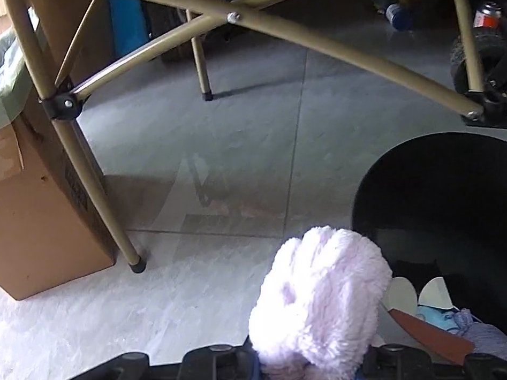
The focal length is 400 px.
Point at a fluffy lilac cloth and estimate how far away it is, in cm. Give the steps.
Pixel: (315, 315)
Edge pixels: (250, 337), (374, 336)
Span in the image = √((374 - 250)² + (337 - 336)²) = 124 px
True span ≈ 3.6 cm
Distance from the camera = focal length · true span / span in the image = 400 · 3.6 / 124 = 11.6 cm
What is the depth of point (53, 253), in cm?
50.2
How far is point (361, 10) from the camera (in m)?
1.087
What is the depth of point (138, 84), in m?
0.875
